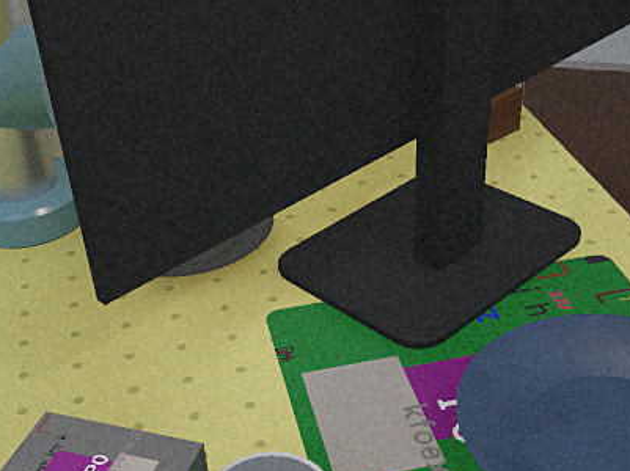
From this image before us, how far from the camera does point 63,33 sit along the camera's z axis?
47.9cm

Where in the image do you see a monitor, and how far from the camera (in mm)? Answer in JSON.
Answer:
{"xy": [322, 41], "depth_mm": 611}

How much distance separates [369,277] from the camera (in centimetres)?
75.8

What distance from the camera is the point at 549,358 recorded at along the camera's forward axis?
2.174 ft

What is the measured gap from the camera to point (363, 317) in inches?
28.21

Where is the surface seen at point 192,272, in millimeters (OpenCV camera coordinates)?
(-99, 30, 767)

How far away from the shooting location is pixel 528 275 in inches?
29.66

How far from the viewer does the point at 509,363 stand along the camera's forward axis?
2.143 ft

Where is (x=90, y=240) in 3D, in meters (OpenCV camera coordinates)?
(-0.127, 0.003, 0.537)

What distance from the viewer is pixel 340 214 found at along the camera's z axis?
860mm

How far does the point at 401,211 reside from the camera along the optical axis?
0.839 meters
